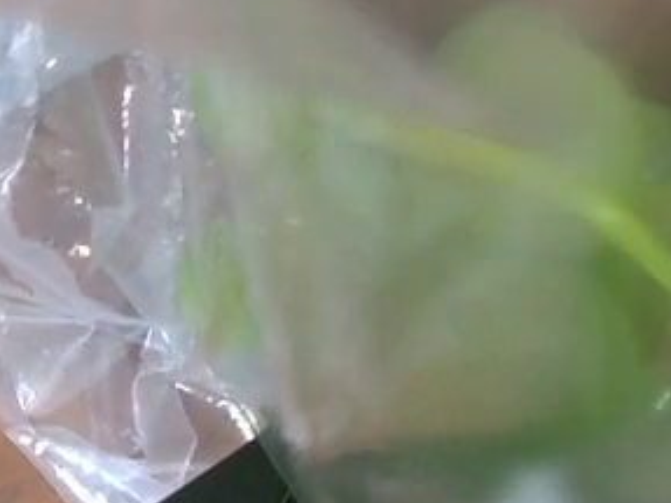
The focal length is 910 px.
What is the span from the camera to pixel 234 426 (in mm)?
154

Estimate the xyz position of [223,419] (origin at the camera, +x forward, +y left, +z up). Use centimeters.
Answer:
(15.4, 1.8, -2.7)

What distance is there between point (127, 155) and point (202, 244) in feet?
0.05

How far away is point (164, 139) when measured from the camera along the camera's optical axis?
0.12 metres

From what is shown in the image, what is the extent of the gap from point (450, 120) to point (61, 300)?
2.40 inches

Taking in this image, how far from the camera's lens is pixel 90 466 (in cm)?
15.9

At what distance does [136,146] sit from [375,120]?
0.099 feet

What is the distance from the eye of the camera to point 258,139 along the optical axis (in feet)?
0.38

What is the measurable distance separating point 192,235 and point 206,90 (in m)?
0.02

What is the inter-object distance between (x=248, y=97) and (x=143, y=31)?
1.4 centimetres

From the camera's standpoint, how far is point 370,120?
0.12 metres

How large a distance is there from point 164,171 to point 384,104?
30mm

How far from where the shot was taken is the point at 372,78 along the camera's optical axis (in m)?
0.11

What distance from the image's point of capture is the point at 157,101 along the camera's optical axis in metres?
0.12

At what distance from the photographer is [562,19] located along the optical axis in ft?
0.35

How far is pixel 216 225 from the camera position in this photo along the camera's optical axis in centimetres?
12.5

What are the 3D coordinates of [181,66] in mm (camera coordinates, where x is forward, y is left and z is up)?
(112, 18, 22)

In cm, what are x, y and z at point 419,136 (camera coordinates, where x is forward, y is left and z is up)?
(11.6, -1.1, 1.5)
